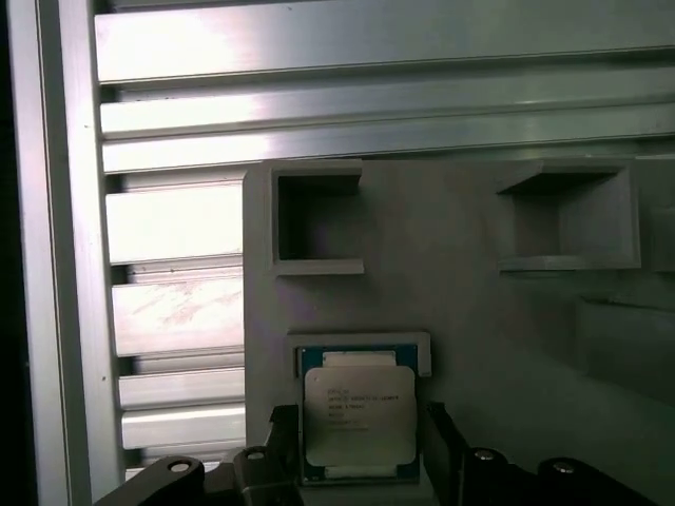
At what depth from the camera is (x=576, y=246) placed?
0.166 m

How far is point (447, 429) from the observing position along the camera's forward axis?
132mm

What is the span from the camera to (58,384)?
0.585 ft

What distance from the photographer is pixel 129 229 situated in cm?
18.2

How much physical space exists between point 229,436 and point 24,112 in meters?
0.167

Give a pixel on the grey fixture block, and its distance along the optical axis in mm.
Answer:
[474,315], 177 mm

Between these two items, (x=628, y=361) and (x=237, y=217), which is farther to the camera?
(x=237, y=217)

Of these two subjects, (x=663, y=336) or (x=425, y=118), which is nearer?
(x=663, y=336)

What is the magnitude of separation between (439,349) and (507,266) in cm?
4.5

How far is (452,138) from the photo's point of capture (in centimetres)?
18.6

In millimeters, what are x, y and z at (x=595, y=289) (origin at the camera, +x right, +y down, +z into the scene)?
(112, 14, 179)

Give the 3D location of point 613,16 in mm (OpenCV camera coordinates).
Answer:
(126, -109, 188)

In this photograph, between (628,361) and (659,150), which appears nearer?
(628,361)

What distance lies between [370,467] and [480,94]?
164mm

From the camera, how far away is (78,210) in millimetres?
181

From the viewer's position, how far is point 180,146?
0.600 feet

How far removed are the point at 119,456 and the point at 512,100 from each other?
234 mm

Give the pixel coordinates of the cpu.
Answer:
(360, 411)

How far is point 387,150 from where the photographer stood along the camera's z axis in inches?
7.27
